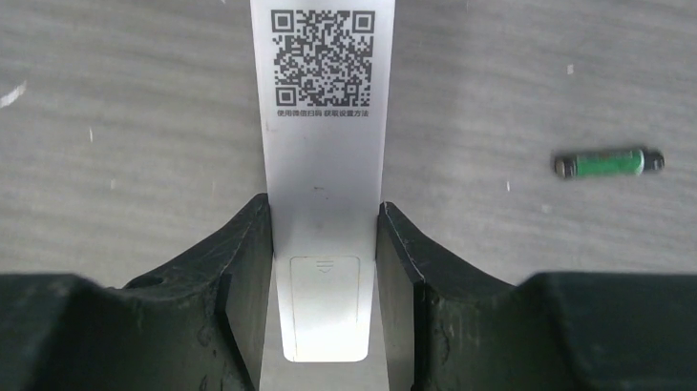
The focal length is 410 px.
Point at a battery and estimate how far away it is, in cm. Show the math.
Position in the image: (628, 161)
Endpoints: (553, 166), (663, 158)
Size in the image = sqrt((663 - 553)^2 + (166 - 158)^2) = 110 px
Actual size: about 4.8 cm
Distance from the camera = focal length * actual size / size in the image = 410 * 4.8 / 110 = 17.9 cm
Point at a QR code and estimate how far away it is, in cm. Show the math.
Position in the image: (322, 38)
Endpoints: (275, 58), (372, 59)
Size in the image = sqrt((372 - 275)^2 + (59 - 58)^2) = 97 px
Actual size: about 2.5 cm
Distance from the camera = focal length * actual size / size in the image = 410 * 2.5 / 97 = 10.6 cm
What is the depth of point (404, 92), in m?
0.18
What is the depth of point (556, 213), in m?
0.19
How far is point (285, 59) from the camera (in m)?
0.11
